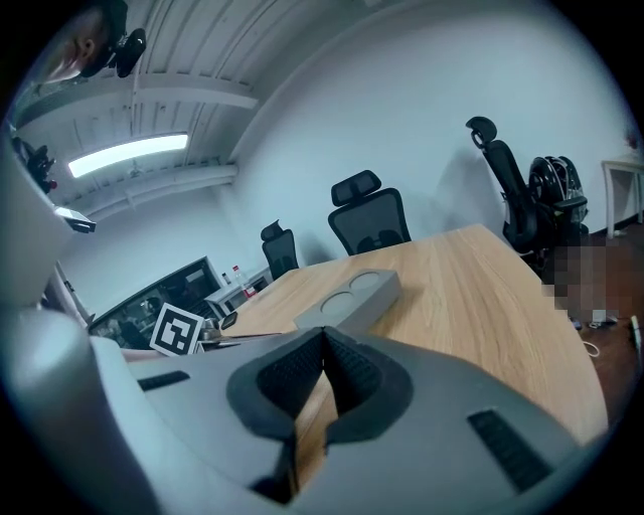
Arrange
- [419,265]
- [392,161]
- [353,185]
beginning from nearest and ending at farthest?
[419,265] → [353,185] → [392,161]

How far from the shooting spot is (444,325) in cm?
20.7

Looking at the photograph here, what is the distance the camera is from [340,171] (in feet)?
4.529

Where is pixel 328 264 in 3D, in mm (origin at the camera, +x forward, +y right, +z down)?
(903, 39, 52)

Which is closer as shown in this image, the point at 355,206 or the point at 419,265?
the point at 419,265

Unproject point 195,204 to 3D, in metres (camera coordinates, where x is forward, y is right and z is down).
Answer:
(2.159, -2.227, -0.896)

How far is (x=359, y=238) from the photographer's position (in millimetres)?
1035

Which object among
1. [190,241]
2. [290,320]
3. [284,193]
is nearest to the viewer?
[290,320]

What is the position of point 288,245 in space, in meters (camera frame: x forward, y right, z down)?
(1.576, -0.355, -0.099)

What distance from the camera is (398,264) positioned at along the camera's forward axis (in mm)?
497

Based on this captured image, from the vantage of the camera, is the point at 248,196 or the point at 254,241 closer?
the point at 248,196

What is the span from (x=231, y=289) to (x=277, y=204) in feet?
4.173

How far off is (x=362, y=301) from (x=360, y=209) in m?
0.855

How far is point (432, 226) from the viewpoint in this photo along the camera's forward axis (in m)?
1.153

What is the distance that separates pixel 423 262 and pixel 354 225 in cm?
65.8

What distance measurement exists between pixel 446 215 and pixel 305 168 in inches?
57.84

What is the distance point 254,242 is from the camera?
264.1 cm

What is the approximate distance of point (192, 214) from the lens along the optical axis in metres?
2.114

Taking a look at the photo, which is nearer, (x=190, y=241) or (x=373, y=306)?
(x=373, y=306)

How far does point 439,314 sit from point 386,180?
1.298 meters

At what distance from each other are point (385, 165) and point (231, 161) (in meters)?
2.399

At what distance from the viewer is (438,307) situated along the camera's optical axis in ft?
0.818

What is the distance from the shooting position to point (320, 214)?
5.599 feet
